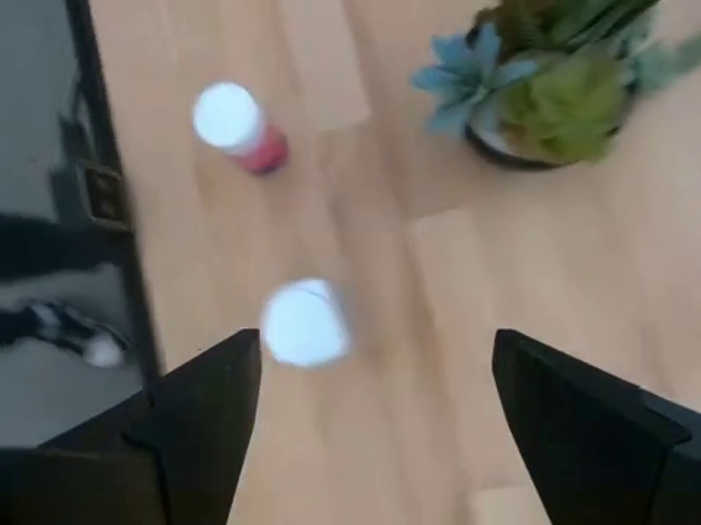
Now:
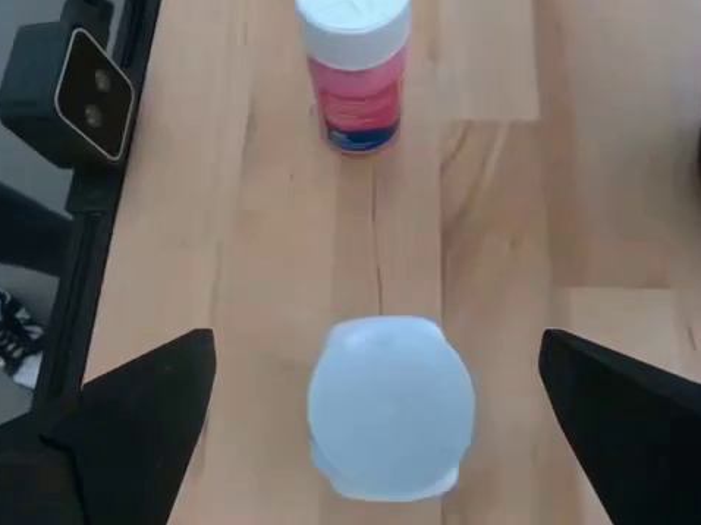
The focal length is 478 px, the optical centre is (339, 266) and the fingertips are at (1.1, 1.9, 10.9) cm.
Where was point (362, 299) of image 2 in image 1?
[296, 262]
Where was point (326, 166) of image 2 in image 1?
[251, 190]
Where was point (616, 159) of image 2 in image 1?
[422, 130]
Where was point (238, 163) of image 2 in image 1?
[200, 206]
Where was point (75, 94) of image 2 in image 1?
[94, 200]
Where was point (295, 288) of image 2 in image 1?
[257, 268]
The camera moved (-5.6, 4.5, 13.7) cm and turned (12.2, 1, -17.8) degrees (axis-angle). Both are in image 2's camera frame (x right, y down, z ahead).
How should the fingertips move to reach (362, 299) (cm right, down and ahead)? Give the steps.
In image 1: (296, 262)
Lens distortion: small
Corrected for the turn = (296, 262) rotated by (-12.2, -1, 17.8) degrees = (274, 349)
Shift in x = 274 - 362 = -88 px
Pixels from centre = 274 - 339 = -65 px
Depth = (focal length * move right - pixels from centre * move ahead) / shift = (478 * (-5.6) - (-65) * 13.7) / (-88) = (-2676.8 - (-890.5)) / (-88) = -1786.3 / (-88) = 20.3 cm
Right of the camera = (x - centre x) * depth / focal length = (362 - 339) * 20.3 / 478 = 1.0 cm
Down from the camera = (y - centre y) * depth / focal length = (299 - 266) * 20.3 / 478 = 1.4 cm
Offset = (right, down, depth) - fingertips = (1.0, 1.4, 20.3) - (1.1, 1.9, 10.9) = (-0.1, -0.5, 9.4) cm
Is that point where the fingertips would close? no
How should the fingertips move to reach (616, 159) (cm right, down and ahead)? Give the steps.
In image 1: (422, 130)
Lens distortion: small
Corrected for the turn = (422, 130) rotated by (-12.2, -1, 17.8) degrees = (432, 263)
Shift in x = 432 - 616 = -184 px
Pixels from centre = 432 - 339 = 93 px
Depth = (focal length * move right - pixels from centre * move ahead) / shift = (478 * (-5.6) - 93 * 13.7) / (-184) = (-2676.8 - 1274.1) / (-184) = -3950.9 / (-184) = 21.5 cm
Right of the camera ≈ 12.6 cm
Down from the camera ≈ -4.9 cm
Offset = (right, down, depth) - fingertips = (12.6, -4.9, 21.5) - (1.1, 1.9, 10.9) = (11.5, -6.8, 10.6) cm
Is that point where the fingertips would close? no
